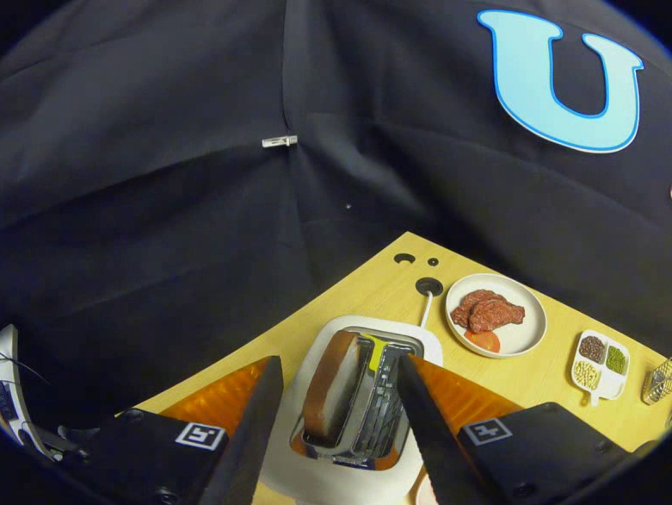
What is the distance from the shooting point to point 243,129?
2.025 ft

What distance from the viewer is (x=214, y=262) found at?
721 millimetres

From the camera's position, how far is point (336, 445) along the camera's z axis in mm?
159

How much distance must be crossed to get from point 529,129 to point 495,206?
210mm

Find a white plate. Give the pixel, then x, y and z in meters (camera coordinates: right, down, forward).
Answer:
(525,336), at (0.334, 0.171, 0.398)

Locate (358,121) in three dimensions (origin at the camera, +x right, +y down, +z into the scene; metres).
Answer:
(0.058, -0.397, 0.675)

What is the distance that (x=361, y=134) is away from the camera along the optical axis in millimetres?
691

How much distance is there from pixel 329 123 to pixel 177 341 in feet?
2.707

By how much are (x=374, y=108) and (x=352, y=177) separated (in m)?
0.236

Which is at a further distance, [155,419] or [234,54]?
[234,54]

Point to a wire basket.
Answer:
(662,379)

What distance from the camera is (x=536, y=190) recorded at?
1.451ft

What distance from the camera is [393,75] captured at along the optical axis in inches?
20.34

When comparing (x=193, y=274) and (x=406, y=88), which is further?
(x=193, y=274)

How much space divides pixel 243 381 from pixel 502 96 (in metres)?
0.601

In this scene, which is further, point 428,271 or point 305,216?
point 305,216

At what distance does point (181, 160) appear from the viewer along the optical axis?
1.766 ft

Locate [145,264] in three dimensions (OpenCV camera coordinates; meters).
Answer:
(-0.466, 0.035, 0.578)

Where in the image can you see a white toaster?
(347, 483)

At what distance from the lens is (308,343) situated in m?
0.431
